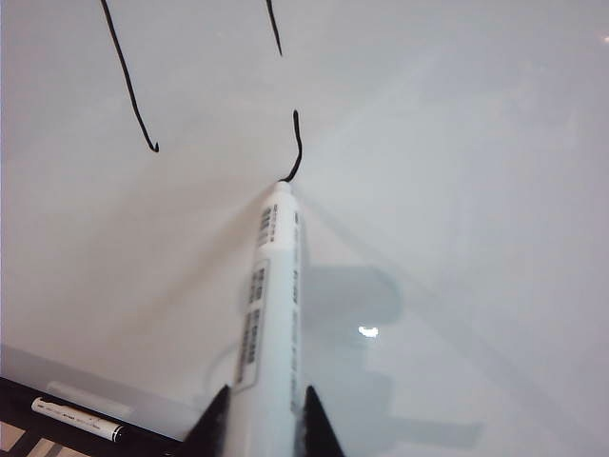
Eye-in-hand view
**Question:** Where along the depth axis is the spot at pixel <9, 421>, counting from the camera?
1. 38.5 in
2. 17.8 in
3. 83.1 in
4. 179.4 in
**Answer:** 2.

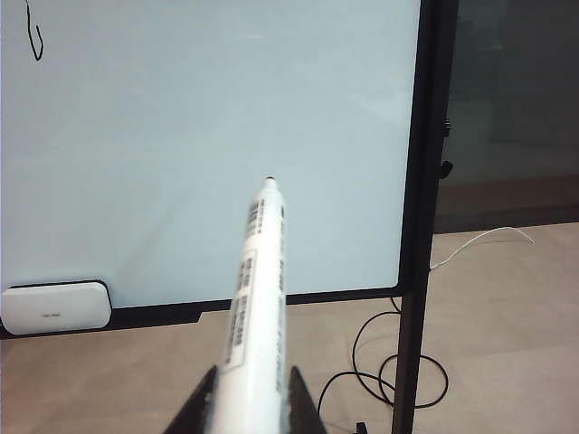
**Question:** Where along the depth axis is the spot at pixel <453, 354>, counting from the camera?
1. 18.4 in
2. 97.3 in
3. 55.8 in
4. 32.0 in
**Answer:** 3.

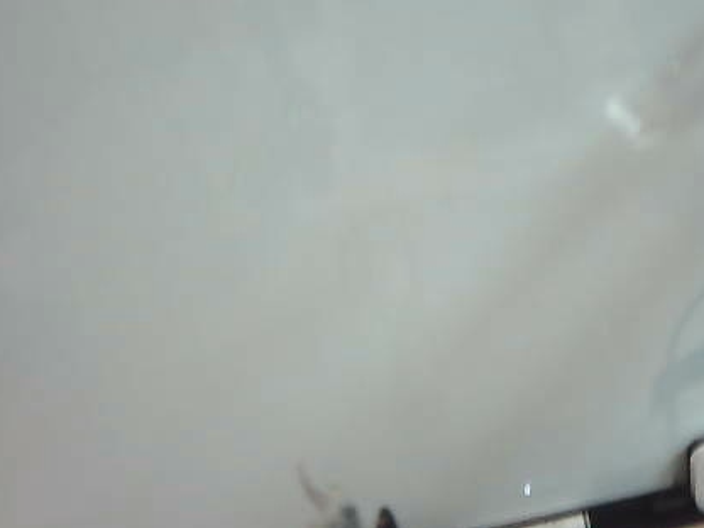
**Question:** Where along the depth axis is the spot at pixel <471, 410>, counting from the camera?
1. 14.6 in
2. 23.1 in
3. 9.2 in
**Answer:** 2.

